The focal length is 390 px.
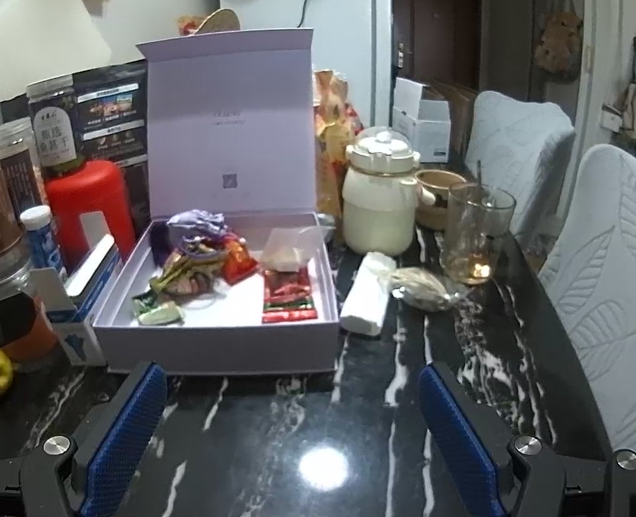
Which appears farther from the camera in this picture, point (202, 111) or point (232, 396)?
point (202, 111)

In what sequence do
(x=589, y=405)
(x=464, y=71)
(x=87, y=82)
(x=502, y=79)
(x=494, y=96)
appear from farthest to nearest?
(x=464, y=71) > (x=502, y=79) > (x=494, y=96) > (x=87, y=82) > (x=589, y=405)

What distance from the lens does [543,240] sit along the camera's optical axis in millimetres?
1741

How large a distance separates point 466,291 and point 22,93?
26.43 inches

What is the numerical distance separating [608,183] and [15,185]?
69.5cm

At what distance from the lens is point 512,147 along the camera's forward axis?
731mm

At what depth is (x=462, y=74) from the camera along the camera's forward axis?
3413 mm

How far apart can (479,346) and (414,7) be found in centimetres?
389.4

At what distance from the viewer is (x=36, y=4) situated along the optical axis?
38.4cm

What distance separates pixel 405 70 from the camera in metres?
3.525

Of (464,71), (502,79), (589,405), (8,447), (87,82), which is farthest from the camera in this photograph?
(464,71)

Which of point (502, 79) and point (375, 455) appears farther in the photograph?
point (502, 79)

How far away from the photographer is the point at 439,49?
3.340 meters

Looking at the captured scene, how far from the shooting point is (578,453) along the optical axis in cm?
24.7

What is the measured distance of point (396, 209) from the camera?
462 mm

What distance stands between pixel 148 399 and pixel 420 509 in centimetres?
22.4

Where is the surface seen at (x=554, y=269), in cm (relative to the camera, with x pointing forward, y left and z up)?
(48.0, -34.2, -1.6)

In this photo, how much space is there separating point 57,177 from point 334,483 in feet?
1.382

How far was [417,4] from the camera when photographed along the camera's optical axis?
10.305 feet

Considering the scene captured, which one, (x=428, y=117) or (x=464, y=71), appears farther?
(x=464, y=71)

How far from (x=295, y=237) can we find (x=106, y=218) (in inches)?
8.56

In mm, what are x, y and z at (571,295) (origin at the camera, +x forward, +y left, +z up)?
(438, -344, -49)

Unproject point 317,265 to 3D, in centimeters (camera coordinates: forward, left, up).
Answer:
(46.3, 0.0, -0.8)
